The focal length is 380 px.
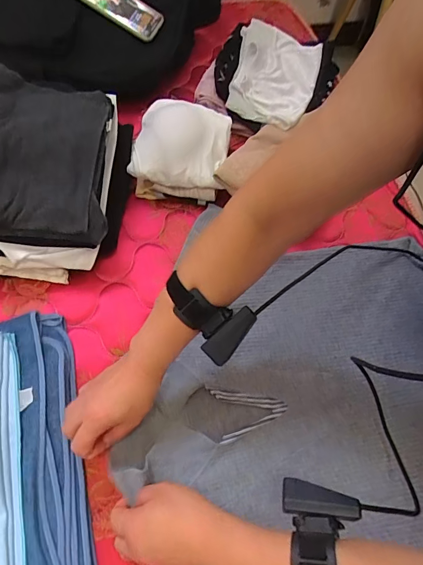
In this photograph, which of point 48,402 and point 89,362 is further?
point 89,362

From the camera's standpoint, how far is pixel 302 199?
0.331 meters

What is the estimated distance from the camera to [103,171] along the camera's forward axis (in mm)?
594

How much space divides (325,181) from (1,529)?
484 millimetres

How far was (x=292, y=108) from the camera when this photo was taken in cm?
74.0

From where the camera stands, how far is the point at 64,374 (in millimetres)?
508

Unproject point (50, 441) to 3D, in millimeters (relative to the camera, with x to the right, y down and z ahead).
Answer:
(-196, 194, 463)

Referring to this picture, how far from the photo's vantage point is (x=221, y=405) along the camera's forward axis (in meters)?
0.512

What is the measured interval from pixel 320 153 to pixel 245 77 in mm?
534

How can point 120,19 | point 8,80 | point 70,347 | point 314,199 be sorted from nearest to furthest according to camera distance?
point 314,199, point 70,347, point 8,80, point 120,19

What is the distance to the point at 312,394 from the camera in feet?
1.715

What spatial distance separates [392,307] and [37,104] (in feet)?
2.071

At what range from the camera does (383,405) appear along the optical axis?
525mm

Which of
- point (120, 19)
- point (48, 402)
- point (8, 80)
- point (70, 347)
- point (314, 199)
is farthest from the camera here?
point (120, 19)

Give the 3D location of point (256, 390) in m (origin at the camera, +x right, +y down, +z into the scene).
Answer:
(0.062, 0.149, 0.524)

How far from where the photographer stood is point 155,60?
79.4 centimetres

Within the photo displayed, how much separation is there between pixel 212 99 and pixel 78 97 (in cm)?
26.2

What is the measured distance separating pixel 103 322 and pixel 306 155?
396 mm

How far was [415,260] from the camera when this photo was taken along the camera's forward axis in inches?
24.40

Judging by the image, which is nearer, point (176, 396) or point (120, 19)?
point (176, 396)

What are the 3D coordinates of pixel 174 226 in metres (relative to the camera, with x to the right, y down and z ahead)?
(-0.064, -0.098, 0.663)

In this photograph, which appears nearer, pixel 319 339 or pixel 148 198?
pixel 319 339

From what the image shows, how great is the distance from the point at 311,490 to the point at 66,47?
0.819 metres
